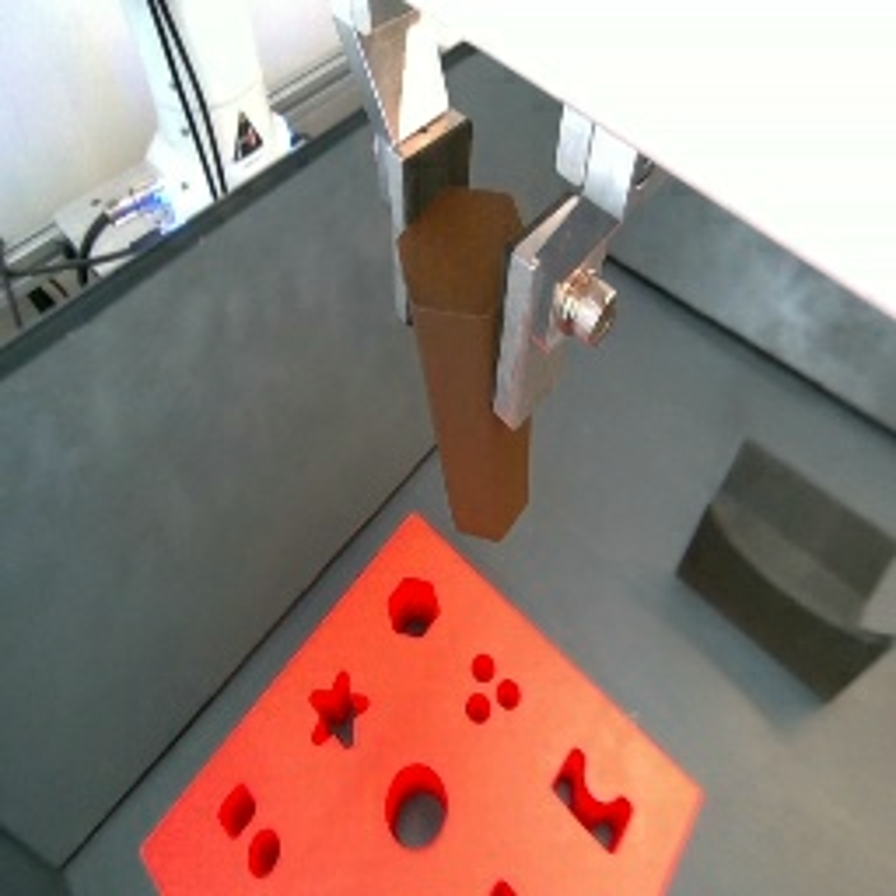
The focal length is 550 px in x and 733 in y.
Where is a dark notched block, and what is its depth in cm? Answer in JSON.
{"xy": [782, 558], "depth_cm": 43.5}
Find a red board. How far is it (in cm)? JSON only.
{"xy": [425, 684], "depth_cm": 35.1}
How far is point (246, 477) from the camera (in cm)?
41.1
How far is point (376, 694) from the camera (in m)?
0.35
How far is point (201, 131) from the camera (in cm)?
52.6
